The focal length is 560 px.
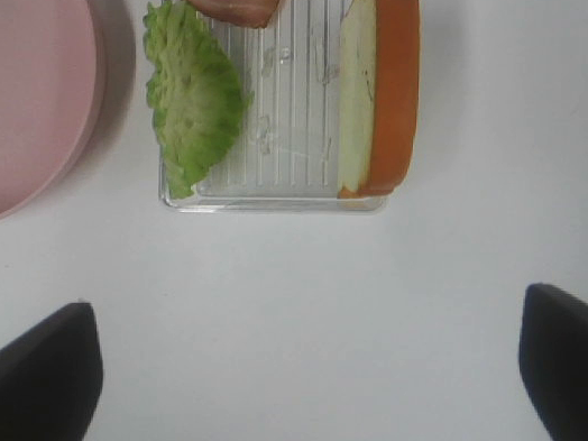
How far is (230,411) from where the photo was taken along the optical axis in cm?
37.5

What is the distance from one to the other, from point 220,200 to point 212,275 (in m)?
0.050

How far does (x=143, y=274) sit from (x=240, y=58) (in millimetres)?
156

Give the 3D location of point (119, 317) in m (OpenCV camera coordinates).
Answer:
(-0.116, 0.064, 0.381)

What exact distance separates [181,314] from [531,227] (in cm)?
23.0

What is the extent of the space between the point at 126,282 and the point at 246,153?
0.117m

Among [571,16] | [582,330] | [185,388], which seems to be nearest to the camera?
[582,330]

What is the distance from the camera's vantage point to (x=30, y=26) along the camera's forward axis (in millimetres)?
370

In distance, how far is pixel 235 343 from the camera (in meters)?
0.372

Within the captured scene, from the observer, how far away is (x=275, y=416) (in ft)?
1.220

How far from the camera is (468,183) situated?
0.350 m

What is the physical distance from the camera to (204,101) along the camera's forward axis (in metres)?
0.355

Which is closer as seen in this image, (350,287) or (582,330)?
(582,330)

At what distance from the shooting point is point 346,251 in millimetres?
361

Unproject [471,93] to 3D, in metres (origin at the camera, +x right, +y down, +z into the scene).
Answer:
(0.111, -0.079, 0.347)

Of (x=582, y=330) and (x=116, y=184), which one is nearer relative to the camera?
(x=582, y=330)

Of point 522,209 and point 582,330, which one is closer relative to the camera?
point 582,330

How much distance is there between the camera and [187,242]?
37.3 cm

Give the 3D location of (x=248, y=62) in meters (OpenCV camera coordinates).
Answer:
(-0.030, -0.104, 0.363)

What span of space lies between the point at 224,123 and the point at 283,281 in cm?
10.9

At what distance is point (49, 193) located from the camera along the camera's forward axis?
0.383m

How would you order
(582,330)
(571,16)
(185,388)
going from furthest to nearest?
(185,388), (571,16), (582,330)

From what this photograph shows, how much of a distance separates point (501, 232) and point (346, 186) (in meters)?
0.109
